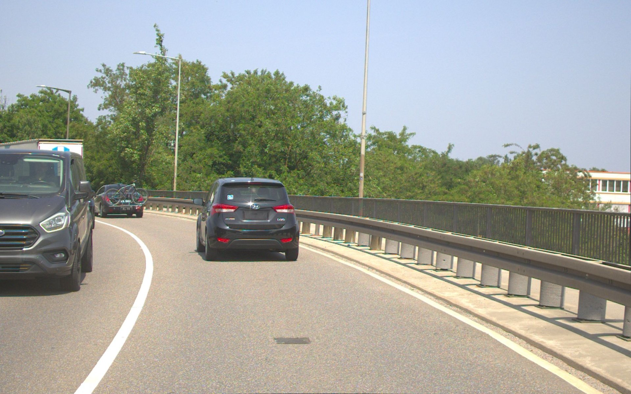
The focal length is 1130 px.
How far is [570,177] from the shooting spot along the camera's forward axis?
72.2 meters

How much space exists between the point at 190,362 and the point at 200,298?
5.07 meters

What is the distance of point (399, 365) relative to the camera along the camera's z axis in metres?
9.30

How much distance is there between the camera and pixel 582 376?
8801mm

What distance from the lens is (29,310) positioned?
1331 cm

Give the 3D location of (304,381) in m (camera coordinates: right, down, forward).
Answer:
(-0.07, 1.41, 8.50)

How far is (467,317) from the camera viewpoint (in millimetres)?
12664

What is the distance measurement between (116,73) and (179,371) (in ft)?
226

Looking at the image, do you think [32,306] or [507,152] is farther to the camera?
[507,152]

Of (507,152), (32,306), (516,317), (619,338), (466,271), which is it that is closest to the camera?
(619,338)

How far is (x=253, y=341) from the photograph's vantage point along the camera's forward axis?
10656 millimetres

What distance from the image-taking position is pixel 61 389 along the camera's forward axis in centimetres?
819

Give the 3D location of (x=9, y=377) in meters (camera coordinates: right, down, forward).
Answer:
(-2.38, 1.44, 8.82)

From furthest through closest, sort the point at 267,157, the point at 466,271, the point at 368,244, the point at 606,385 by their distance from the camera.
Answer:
the point at 267,157, the point at 368,244, the point at 466,271, the point at 606,385

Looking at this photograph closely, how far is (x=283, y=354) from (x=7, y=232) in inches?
255

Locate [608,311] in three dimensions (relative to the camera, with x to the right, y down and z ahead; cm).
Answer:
(294, 117, 1120)

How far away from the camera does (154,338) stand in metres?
10.9

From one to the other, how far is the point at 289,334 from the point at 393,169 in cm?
6227

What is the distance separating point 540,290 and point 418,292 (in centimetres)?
191

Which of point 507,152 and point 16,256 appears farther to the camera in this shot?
point 507,152

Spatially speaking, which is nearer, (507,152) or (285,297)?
(285,297)

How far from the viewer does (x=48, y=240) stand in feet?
50.1

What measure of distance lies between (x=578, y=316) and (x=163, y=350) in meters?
4.62
